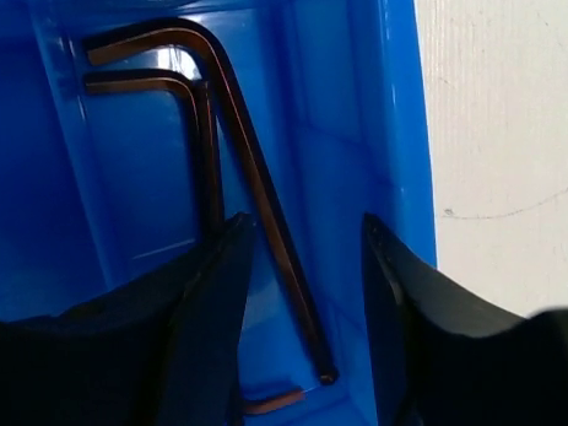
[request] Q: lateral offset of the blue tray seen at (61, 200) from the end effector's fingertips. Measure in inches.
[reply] Left by 3.5 inches.
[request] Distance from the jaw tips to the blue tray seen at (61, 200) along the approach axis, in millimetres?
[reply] 19 millimetres.
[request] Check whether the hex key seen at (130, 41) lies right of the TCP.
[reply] No.
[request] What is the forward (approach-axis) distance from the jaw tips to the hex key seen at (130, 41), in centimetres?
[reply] 5.8 centimetres.
